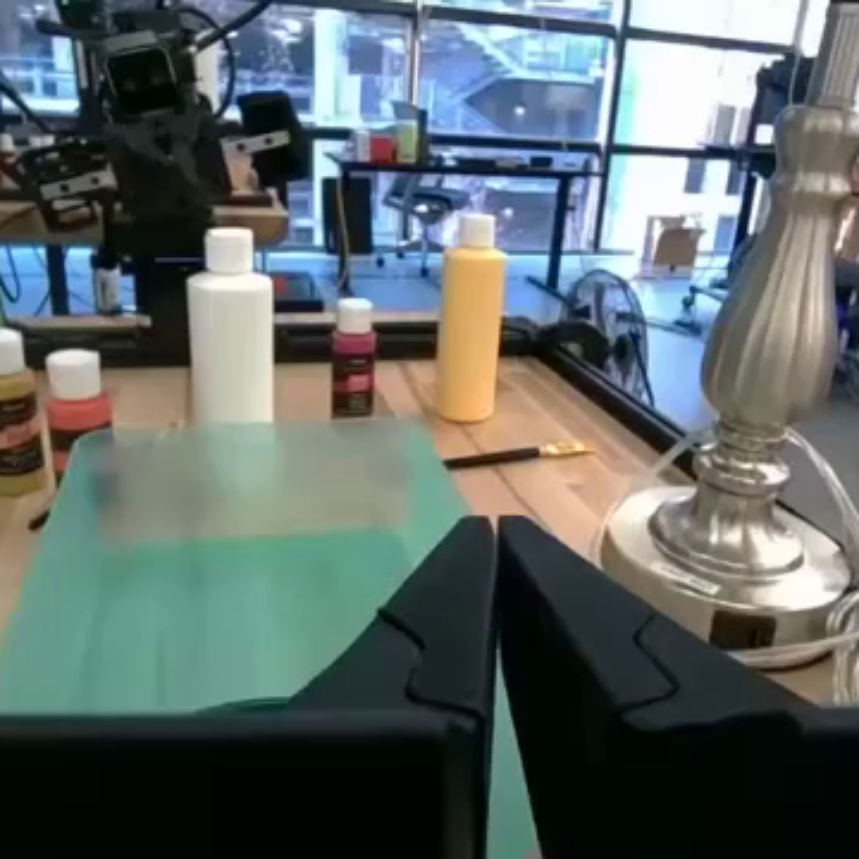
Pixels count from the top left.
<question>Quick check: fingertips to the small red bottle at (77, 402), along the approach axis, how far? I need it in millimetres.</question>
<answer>301 millimetres</answer>
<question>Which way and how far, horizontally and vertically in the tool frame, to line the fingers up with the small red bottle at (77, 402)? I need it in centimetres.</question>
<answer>left 20.7 centimetres; down 8.1 centimetres</answer>
